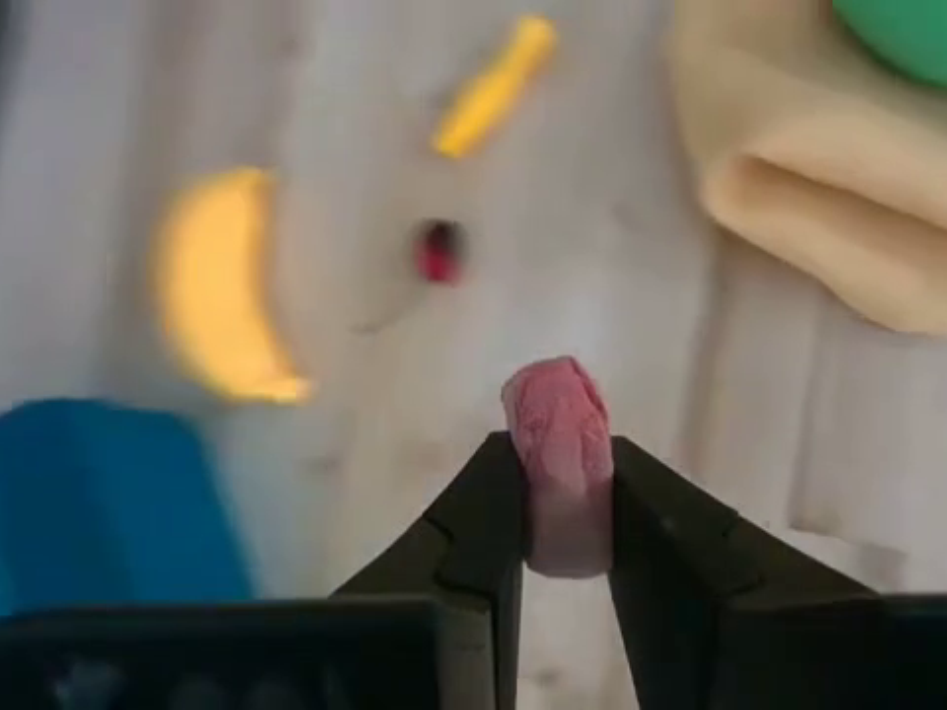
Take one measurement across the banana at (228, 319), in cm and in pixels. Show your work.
Real span: about 8.4 cm
Edge pixels: (203, 181), (243, 398)
Span in pixels = sqrt((243 - 203)^2 + (398 - 181)^2) = 221 px
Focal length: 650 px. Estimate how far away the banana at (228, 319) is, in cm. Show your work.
Depth = focal length * real span / span in pixels = 650 * 8.4 / 221 = 24.7 cm
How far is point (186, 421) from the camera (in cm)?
26.4
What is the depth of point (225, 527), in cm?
25.9
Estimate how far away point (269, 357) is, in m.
0.249
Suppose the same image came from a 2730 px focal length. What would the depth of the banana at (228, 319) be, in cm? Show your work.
Depth = focal length * real span / span in pixels = 2730 * 8.4 / 221 = 103.8 cm
